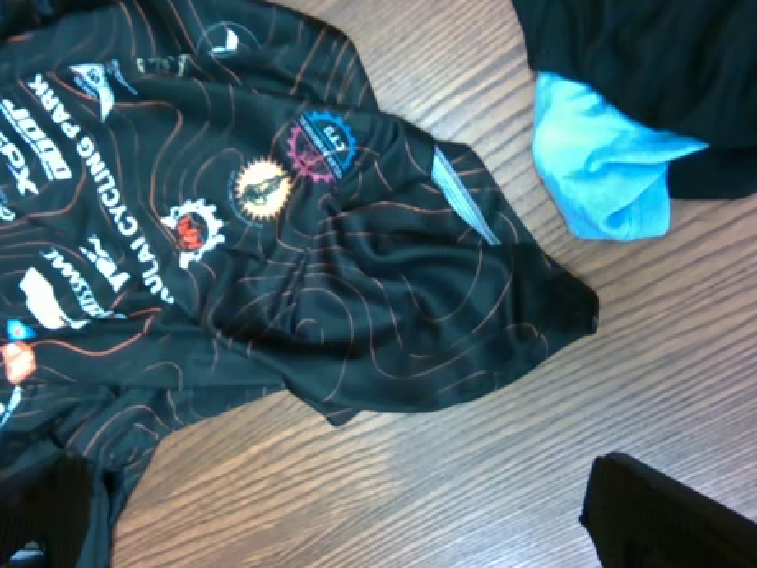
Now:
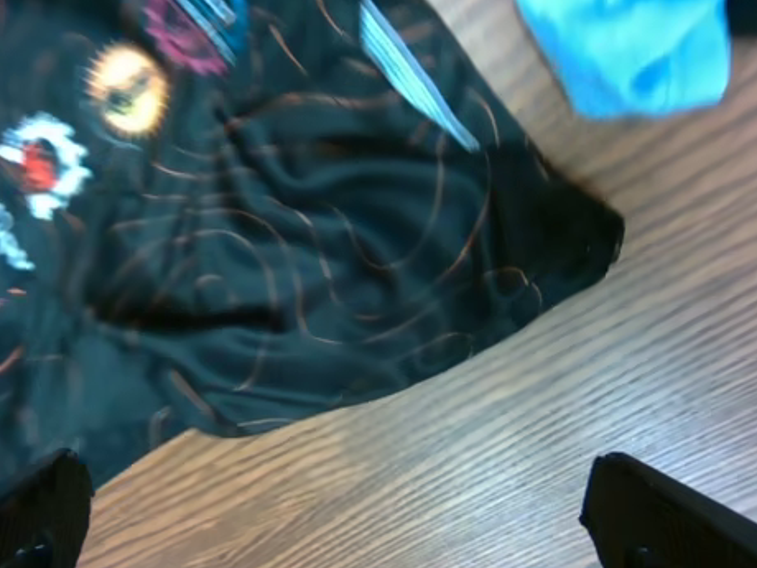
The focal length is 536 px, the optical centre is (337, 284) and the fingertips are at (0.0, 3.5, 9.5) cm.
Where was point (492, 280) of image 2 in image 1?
[512, 331]
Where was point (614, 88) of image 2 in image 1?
[595, 221]
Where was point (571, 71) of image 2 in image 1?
[568, 208]
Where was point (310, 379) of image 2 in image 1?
[376, 396]
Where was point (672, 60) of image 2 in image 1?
[633, 207]
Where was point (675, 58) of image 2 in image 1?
[635, 206]
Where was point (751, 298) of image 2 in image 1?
[693, 371]
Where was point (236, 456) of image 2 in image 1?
[301, 467]
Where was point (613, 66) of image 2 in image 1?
[594, 208]
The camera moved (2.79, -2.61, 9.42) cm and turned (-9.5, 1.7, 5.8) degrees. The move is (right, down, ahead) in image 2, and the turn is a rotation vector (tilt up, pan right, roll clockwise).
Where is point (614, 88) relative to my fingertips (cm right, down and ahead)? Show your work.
Match in image 1: (595, 221)
Lens distortion: small
Corrected for the turn = (595, 221) rotated by (9.5, -1.7, -5.8) degrees = (573, 104)
Shift in x = 573 - 614 = -41 px
Pixels from centre = 573 - 337 = 236 px
Depth = (focal length · move right - pixels from centre · move ahead) / shift = (536 · 2.79 - 236 · 9.42) / (-41) = (1495.44 - 2223.12) / (-41) = -727.68 / (-41) = 17.7 cm
Right of the camera = (x - centre x) · depth / focal length = (614 - 337) · 17.7 / 536 = 9.1 cm
Down from the camera = (y - centre y) · depth / focal length = (88 - 284) · 17.7 / 536 = -6.5 cm
Offset = (right, down, depth) - fingertips = (9.1, -6.5, 17.7) - (0.0, 3.5, 9.5) = (9.1, -10.0, 8.2) cm
Would closing now pinch that exact spot? no
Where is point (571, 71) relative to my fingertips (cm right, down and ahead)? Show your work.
Match in image 1: (568, 208)
Lens distortion: small
Corrected for the turn = (568, 208) rotated by (9.5, -1.7, -5.8) degrees = (545, 93)
Shift in x = 545 - 571 = -26 px
Pixels from centre = 545 - 337 = 208 px
Depth = (focal length · move right - pixels from centre · move ahead) / shift = (536 · 2.79 - 208 · 9.42) / (-26) = (1495.44 - 1959.36) / (-26) = -463.92 / (-26) = 17.8 cm
Right of the camera = (x - centre x) · depth / focal length = (571 - 337) · 17.8 / 536 = 7.8 cm
Down from the camera = (y - centre y) · depth / focal length = (71 - 284) · 17.8 / 536 = -7.1 cm
Offset = (right, down, depth) - fingertips = (7.8, -7.1, 17.8) - (0.0, 3.5, 9.5) = (7.8, -10.6, 8.3) cm
Would closing now pinch that exact spot? no
